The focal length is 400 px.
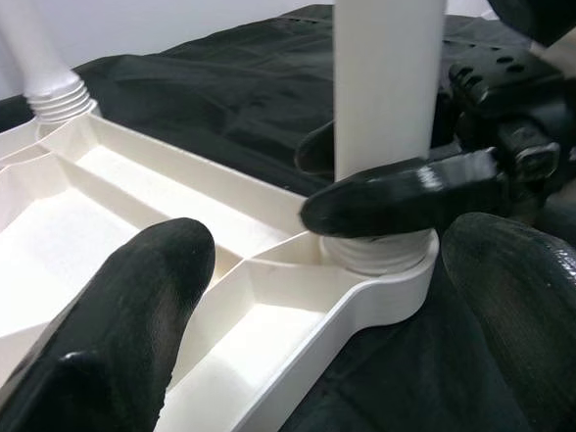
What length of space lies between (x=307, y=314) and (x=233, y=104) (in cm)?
28.6

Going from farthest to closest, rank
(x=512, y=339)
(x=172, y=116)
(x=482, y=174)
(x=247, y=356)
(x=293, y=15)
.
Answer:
(x=293, y=15), (x=172, y=116), (x=247, y=356), (x=482, y=174), (x=512, y=339)

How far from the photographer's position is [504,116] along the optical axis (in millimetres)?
139

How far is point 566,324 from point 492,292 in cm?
1.9

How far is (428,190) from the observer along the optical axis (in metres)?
0.125

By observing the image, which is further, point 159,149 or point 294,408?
point 159,149

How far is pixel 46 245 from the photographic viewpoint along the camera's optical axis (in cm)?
26.3

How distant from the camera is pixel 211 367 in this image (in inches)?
6.89

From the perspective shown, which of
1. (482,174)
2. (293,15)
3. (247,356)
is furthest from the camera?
(293,15)

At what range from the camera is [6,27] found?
0.345 meters

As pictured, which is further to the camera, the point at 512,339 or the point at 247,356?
the point at 247,356

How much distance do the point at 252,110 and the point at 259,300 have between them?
0.831ft

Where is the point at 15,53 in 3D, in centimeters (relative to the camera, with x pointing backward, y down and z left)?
(-35.3, -14.3, 24.0)

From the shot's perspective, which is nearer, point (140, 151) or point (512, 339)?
point (512, 339)

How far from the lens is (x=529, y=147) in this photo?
123 mm

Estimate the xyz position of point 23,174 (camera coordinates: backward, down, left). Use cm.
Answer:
(-30.1, -3.1, 19.8)

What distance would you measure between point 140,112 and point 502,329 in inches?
16.69

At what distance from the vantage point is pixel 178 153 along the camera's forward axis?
0.281m

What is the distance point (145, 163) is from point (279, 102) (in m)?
0.156

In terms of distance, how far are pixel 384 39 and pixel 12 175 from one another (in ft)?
0.963

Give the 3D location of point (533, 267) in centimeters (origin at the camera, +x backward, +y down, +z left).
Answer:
(-6.9, 0.9, -4.3)

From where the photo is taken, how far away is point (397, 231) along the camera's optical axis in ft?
0.440

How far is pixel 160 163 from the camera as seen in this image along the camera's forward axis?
30.3cm
